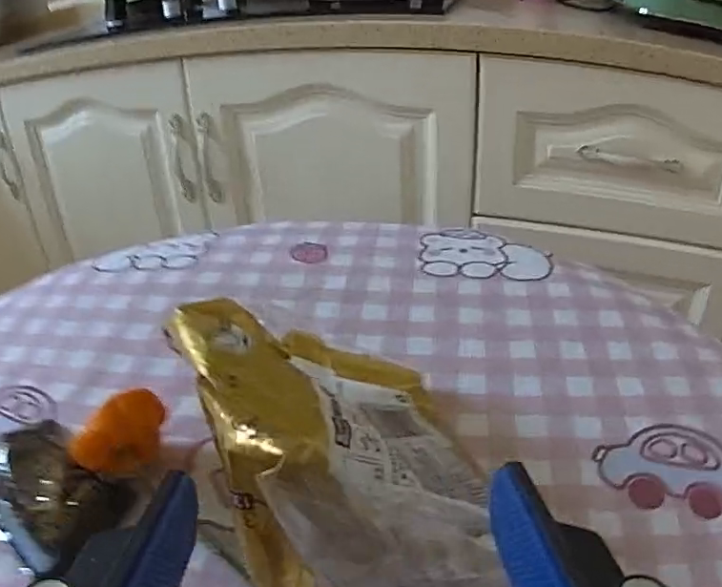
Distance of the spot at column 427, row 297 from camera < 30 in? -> yes
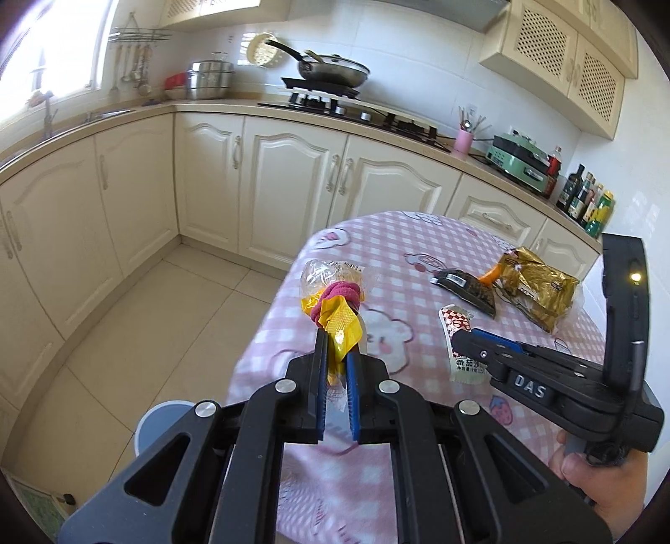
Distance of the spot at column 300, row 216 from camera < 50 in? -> yes
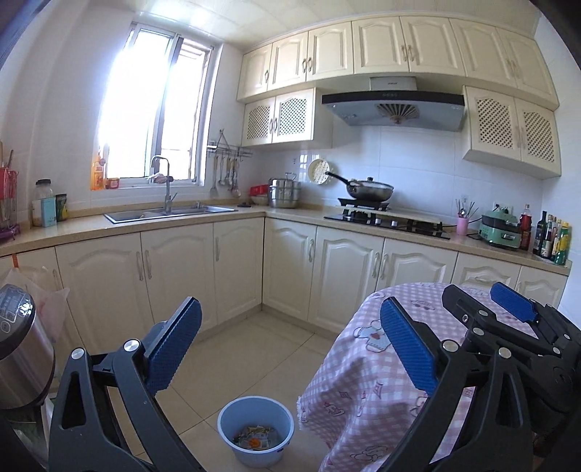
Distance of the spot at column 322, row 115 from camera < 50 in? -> no
